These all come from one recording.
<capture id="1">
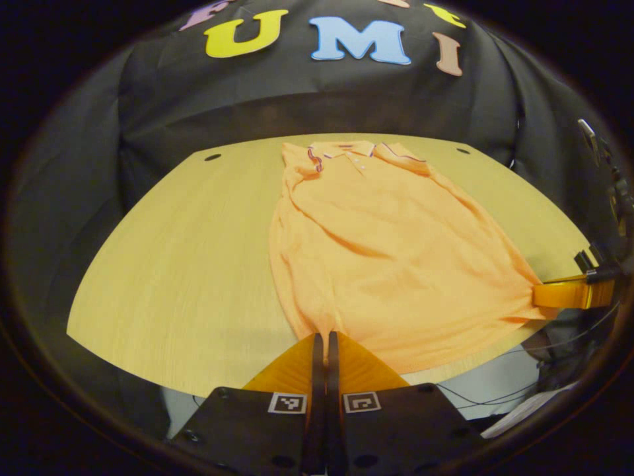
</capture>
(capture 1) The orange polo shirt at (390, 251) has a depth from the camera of 0.228 meters.
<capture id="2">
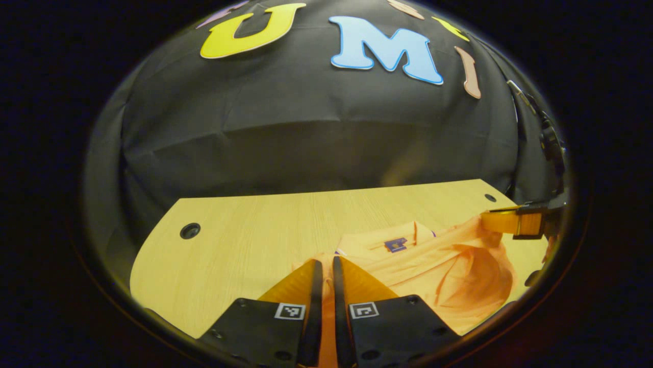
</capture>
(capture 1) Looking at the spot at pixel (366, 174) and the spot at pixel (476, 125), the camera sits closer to the spot at pixel (366, 174).
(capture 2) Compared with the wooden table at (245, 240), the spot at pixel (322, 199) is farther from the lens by 0.126 meters.
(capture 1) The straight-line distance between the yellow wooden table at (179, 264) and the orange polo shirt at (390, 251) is 0.270 meters.
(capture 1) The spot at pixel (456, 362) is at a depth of 0.122 meters.
